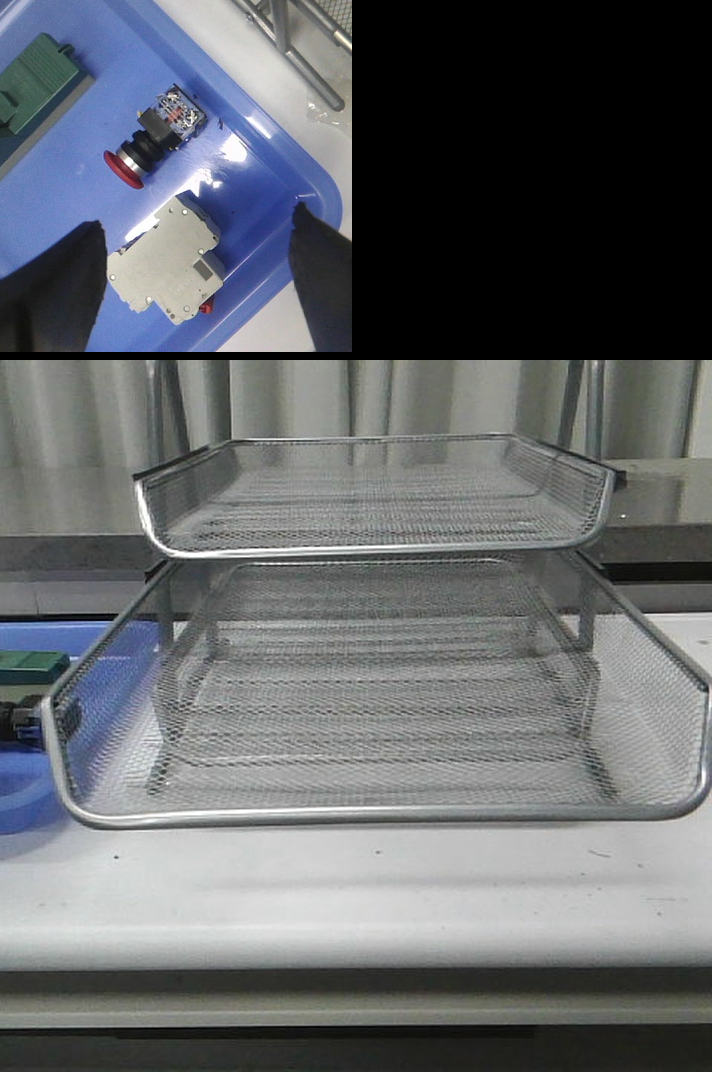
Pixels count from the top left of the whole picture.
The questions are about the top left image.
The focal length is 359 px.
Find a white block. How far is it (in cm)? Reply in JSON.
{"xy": [169, 267], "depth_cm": 24.8}
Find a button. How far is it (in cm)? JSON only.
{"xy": [155, 140], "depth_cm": 25.4}
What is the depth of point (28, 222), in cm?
30.3
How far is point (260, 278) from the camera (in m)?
0.249
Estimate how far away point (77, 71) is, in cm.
26.2
